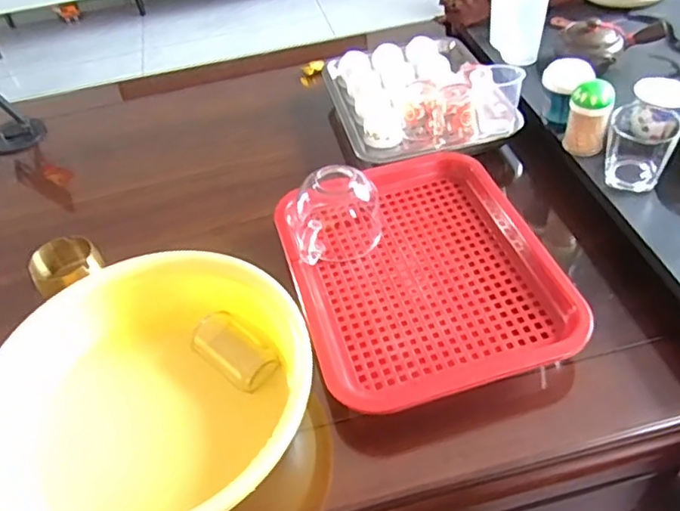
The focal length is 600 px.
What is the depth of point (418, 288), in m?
0.655
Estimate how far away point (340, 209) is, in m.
0.658
